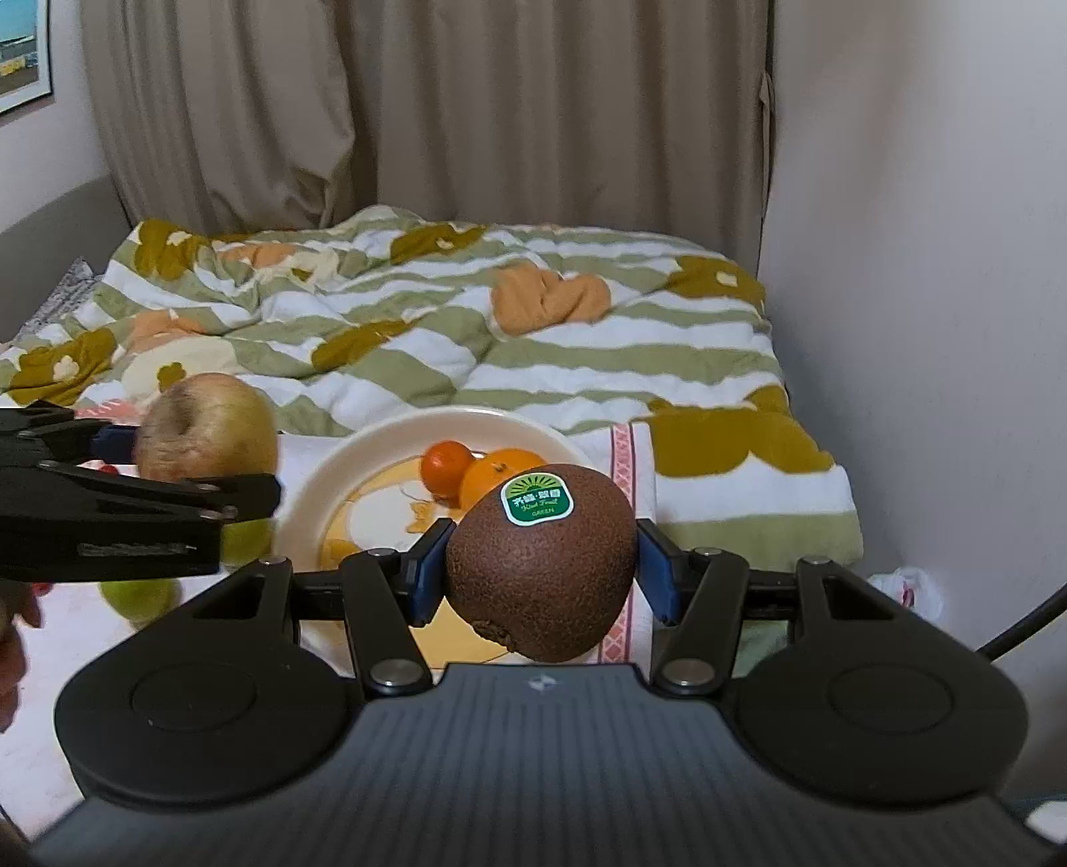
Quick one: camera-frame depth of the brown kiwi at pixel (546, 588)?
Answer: I'd estimate 10.6 centimeters.
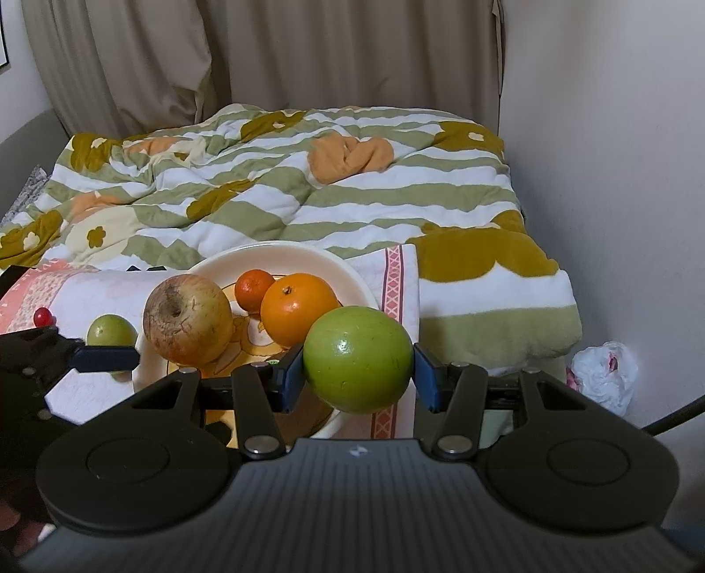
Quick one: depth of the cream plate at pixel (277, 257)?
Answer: I'd estimate 29.3 centimeters.
